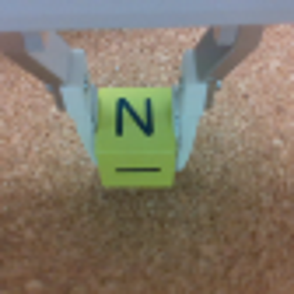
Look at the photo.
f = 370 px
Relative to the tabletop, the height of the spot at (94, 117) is 0.043 metres.
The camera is 0.182 metres above the tabletop.
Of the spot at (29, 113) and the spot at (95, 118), the spot at (29, 113) is lower.
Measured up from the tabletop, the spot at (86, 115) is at 0.054 metres.
